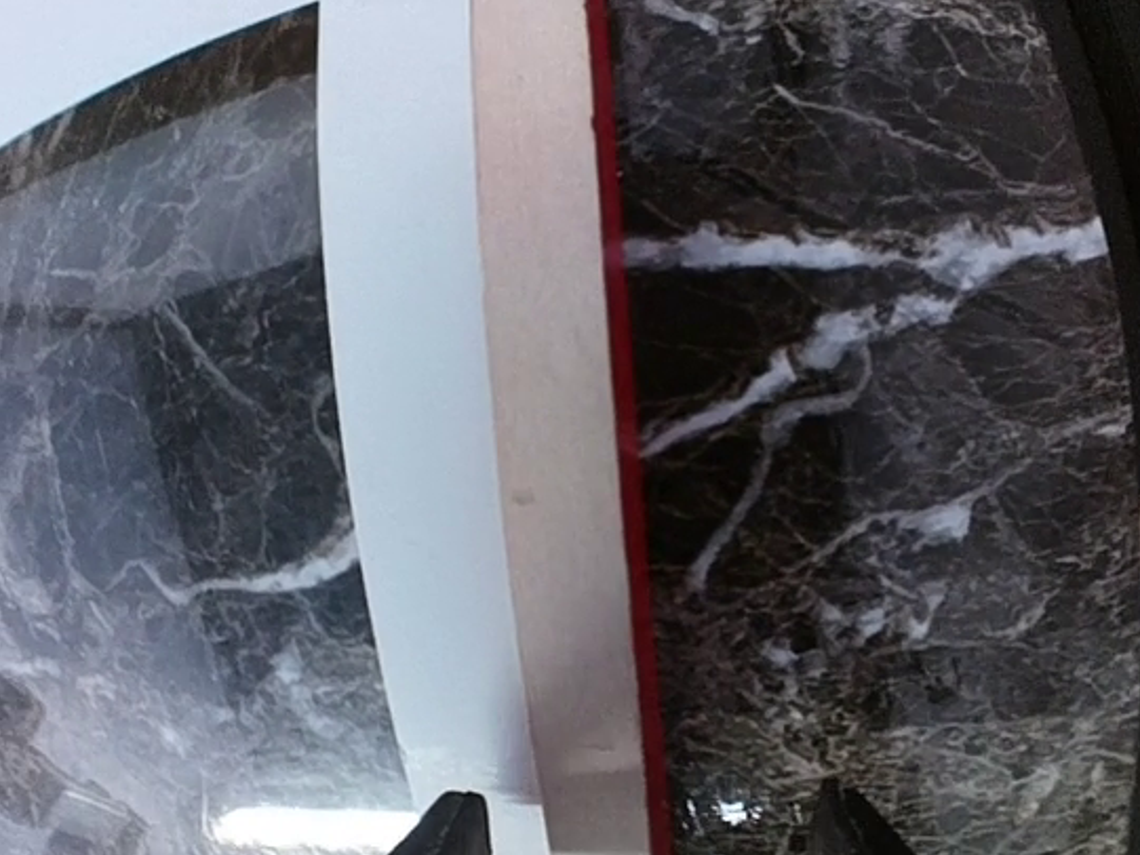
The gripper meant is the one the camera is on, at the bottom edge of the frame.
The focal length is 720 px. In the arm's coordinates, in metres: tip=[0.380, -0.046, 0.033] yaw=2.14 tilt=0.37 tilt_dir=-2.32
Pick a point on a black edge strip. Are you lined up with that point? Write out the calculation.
Black edge strip: pixel (1113, 15)
Where the gripper would land: (649, 823)
Offset right in the picture ≈ 0.086 m
Offset up in the picture ≈ 0.135 m
Picture right, in the arm's axes = (cos(yaw), sin(yaw)) = (cos(2.14), sin(2.14)) = (-0.539, 0.842)
Picture up, in the arm's axes = (-sin(yaw), cos(yaw)) = (-0.842, -0.539)
Move = offset right * picture right + offset up * picture up = 0.086 * (-0.539, 0.842) + 0.135 * (-0.842, -0.539) = (-0.160, 0.000) m
Target = tip + move = (0.380, -0.046) + (-0.160, 0.000) = (0.220, -0.046) m
Length of the move = sqrt((-0.160)^2 + 0.000^2) = 0.160 m
Lined up (within 0.02 m)? 0.160 >= 0.02, so no
